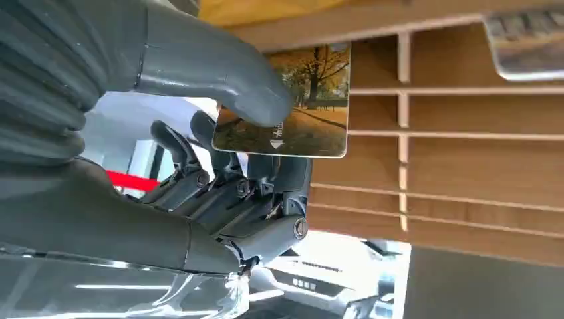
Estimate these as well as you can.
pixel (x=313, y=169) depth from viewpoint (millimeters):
200
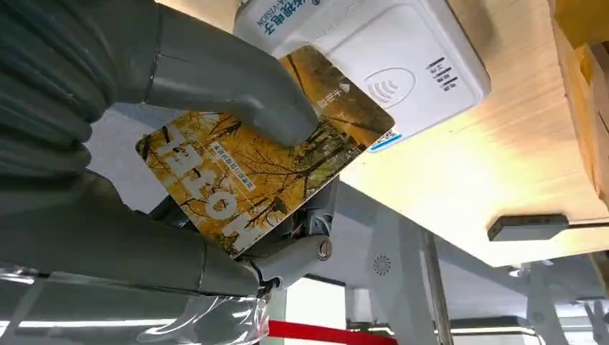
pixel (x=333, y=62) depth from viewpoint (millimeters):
150
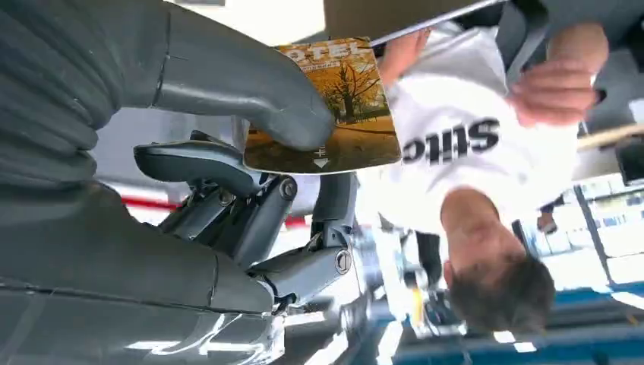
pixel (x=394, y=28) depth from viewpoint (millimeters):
249
